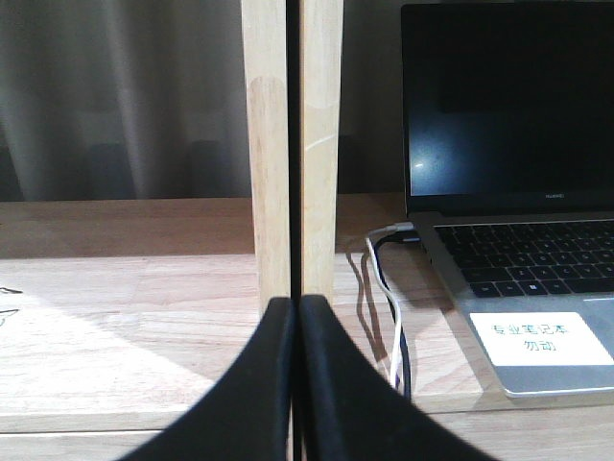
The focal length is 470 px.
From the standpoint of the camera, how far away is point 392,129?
0.602 metres

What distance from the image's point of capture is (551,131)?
493mm

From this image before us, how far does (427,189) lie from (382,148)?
0.463 ft

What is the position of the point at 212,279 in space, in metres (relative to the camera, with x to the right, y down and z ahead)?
(-0.070, 0.061, 0.407)

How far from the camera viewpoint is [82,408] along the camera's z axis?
0.290 metres

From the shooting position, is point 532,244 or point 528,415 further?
point 532,244

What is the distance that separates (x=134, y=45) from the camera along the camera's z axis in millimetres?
559

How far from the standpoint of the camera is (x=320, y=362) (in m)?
0.078

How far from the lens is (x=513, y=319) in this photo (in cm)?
34.8

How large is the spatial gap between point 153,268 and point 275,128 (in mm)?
293

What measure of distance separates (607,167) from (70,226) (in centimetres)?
56.7

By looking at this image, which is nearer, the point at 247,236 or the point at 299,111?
the point at 299,111

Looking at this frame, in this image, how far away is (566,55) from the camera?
1.563ft

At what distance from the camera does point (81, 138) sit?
0.600 metres

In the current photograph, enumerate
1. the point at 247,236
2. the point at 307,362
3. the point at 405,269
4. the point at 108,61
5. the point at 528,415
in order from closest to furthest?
1. the point at 307,362
2. the point at 528,415
3. the point at 405,269
4. the point at 247,236
5. the point at 108,61

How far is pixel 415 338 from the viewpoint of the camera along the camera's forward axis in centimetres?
34.5

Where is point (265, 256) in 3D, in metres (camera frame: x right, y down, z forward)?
(-0.011, 0.018, 0.181)

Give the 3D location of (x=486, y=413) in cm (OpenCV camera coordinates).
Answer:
(12.2, 12.9, 30.2)

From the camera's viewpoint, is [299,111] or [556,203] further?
[556,203]

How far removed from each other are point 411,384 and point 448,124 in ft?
0.928

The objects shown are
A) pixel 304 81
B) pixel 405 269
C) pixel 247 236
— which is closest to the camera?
pixel 304 81

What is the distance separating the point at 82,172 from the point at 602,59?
613mm

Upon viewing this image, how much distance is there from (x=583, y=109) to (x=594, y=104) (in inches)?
0.51
